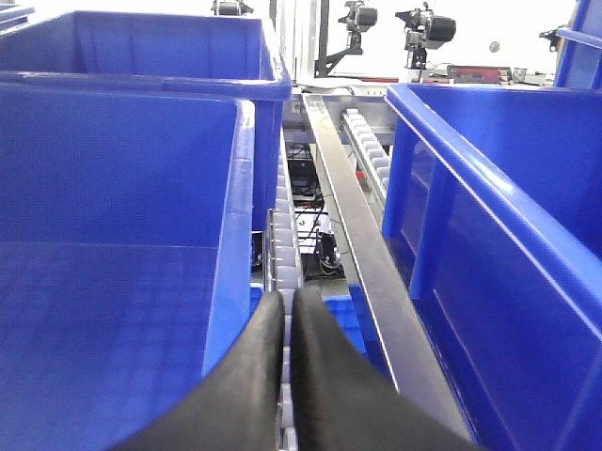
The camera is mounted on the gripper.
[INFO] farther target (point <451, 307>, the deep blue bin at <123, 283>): the deep blue bin at <123, 283>
